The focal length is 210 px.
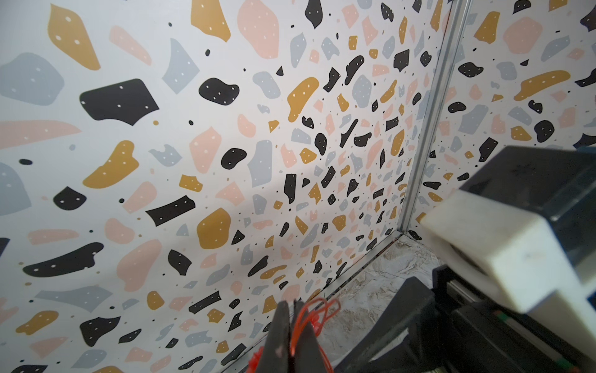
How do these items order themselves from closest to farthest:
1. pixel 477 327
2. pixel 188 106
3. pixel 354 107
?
pixel 477 327
pixel 188 106
pixel 354 107

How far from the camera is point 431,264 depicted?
63.7 cm

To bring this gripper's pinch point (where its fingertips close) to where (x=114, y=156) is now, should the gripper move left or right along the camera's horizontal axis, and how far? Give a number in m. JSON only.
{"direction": "left", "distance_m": 0.187}

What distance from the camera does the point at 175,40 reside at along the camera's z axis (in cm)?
21.3

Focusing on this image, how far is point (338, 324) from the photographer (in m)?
0.515

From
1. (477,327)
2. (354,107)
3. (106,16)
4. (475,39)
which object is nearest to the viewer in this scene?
(477,327)

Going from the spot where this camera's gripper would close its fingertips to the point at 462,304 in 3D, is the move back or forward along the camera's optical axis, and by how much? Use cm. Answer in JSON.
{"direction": "forward", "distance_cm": 3.6}

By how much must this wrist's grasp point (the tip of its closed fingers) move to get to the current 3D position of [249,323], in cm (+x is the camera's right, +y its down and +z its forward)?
(-10.0, 22.0, 37.2)

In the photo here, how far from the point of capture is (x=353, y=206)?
1.811ft

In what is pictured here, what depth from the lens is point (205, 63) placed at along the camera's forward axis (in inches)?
9.31

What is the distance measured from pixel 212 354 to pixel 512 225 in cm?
52.7

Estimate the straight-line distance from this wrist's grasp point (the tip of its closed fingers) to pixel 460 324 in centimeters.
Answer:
9.6

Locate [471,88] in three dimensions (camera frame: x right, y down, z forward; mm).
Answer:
(440, -245, 521)

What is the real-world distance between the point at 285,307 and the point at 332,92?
1.164 ft

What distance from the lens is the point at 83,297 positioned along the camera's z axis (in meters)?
0.246

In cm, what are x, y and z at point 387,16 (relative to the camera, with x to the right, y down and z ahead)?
(16.7, -29.8, 37.6)

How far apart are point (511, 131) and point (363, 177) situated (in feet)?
1.165

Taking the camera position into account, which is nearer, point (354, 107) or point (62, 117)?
point (62, 117)

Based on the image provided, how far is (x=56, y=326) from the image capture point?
23.8 cm

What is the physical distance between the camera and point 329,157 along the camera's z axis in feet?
1.388

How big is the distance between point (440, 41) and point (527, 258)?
2.082ft

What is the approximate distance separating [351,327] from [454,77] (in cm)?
64.3

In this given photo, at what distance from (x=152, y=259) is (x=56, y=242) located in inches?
3.68

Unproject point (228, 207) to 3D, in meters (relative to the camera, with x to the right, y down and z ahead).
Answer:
(-0.102, 0.019, 0.323)

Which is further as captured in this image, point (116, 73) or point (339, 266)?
point (339, 266)

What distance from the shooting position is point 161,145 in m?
0.239

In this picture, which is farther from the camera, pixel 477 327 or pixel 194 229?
pixel 194 229
